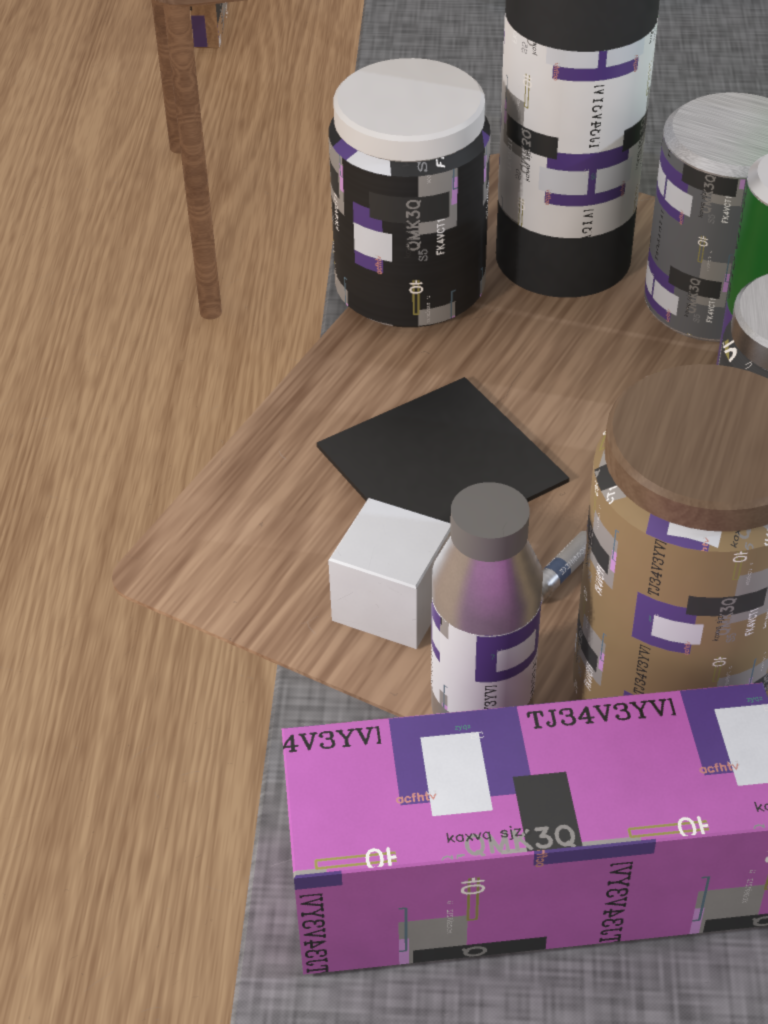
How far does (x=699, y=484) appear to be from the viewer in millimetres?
603

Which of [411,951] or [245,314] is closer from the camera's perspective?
[411,951]

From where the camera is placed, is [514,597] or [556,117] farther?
[556,117]

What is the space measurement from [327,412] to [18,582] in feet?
3.390

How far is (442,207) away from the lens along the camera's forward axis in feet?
2.774

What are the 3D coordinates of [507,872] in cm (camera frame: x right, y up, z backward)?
(4.4, -12.8, -60.0)

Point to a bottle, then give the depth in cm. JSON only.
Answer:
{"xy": [485, 604], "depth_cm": 64.9}

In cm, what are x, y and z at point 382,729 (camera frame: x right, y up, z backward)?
(-0.1, -8.2, -63.2)

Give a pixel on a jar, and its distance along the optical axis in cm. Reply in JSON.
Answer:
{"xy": [409, 191], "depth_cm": 83.5}

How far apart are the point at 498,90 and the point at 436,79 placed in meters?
0.229

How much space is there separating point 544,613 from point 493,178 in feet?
1.123

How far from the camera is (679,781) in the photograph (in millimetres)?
613

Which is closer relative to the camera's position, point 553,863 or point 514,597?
point 553,863

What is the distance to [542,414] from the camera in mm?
854

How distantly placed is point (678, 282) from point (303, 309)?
4.259 ft

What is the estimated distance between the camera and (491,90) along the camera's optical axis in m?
1.073

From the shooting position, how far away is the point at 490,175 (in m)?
1.003

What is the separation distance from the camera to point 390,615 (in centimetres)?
73.8

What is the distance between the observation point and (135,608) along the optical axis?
178.7 cm
